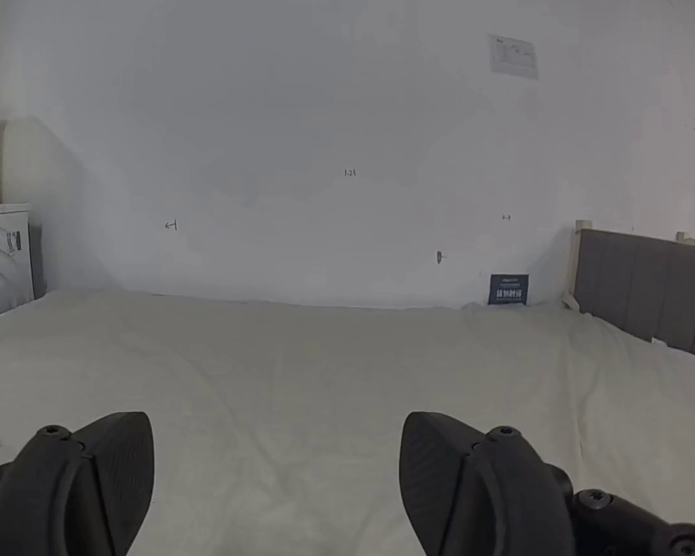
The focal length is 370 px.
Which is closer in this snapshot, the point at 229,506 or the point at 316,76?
the point at 229,506

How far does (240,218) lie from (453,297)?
2.742 feet

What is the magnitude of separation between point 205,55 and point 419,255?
1.079 meters

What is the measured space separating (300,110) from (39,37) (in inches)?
50.60

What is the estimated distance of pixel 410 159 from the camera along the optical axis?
1261mm

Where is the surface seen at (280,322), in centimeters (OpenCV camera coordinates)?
(-18.8, 12.6, 102.4)

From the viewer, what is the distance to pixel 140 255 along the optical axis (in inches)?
48.35

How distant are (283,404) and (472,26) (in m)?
1.461

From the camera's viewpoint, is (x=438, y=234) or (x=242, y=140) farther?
(x=438, y=234)

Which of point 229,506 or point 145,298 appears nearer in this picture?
point 229,506

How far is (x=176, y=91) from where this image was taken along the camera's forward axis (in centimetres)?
112.6

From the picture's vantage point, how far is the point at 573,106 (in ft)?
4.202

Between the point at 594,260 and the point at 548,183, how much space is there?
35.1 centimetres

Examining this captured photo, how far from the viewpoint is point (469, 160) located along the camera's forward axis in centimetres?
128.3

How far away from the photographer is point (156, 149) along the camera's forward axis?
45.72 inches

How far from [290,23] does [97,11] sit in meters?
0.847

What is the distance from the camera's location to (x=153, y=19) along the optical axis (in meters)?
1.048

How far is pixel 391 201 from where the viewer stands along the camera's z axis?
4.205 ft

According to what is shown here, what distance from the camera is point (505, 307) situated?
1.299 meters

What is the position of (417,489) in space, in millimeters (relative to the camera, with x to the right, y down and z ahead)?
(23, 63, 99)

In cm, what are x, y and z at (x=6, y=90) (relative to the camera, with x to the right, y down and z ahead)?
(-151.2, -85.6, 100.3)
